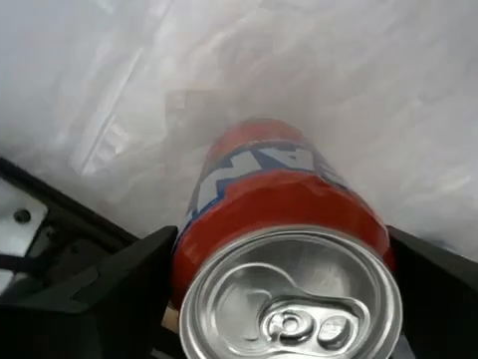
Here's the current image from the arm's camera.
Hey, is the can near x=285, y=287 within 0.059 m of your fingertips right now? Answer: Yes.
